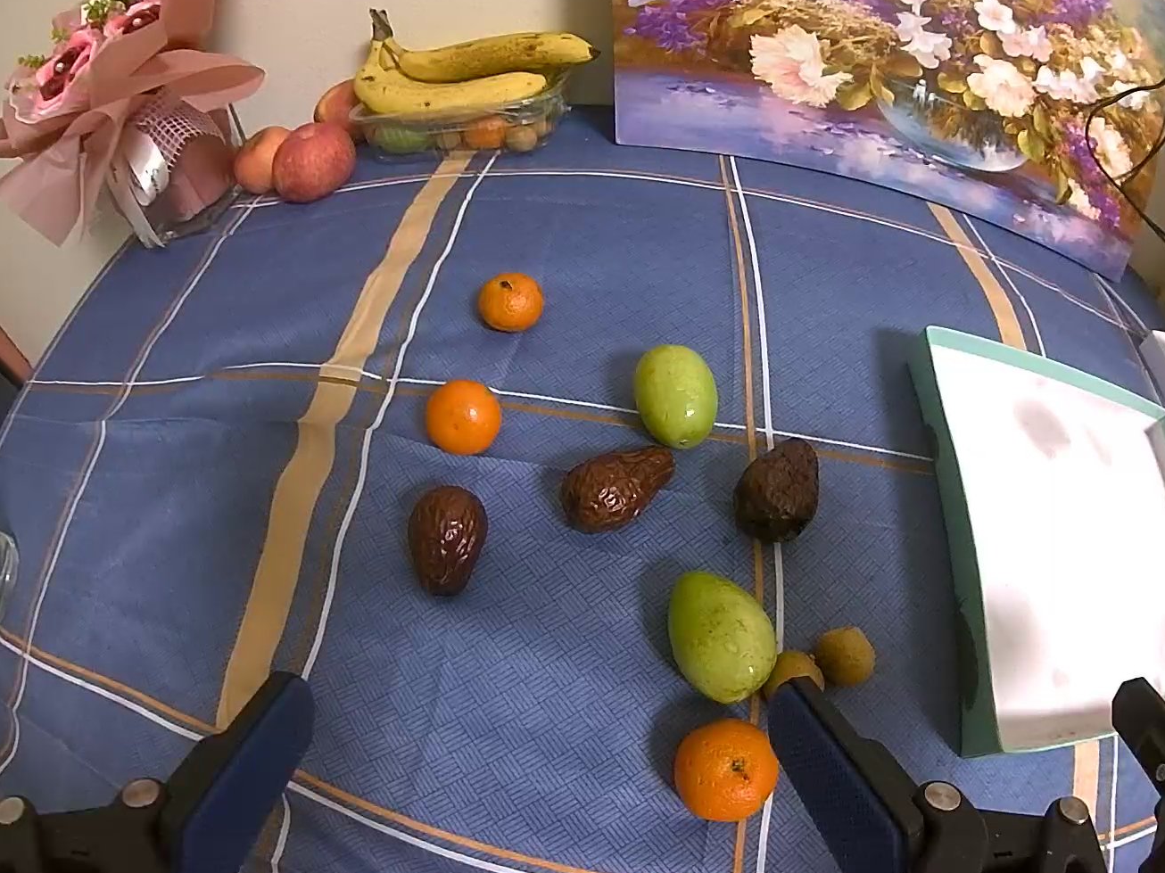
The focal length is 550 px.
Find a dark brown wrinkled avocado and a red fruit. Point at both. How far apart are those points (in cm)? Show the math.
Dark brown wrinkled avocado: pixel (608, 489), depth ≈ 21.8 cm
Red fruit: pixel (316, 155), depth ≈ 36.0 cm
Gap in the image plane ≈ 36.0 cm
Depth gap = 36.0 - 21.8 = 14.2 cm
Total distance = √(gap in the image plane² + depth gap²) = √(36.0² + 14.2²) = 38.7 cm
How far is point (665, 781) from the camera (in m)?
0.19
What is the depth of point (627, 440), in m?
0.26
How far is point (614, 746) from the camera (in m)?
0.20
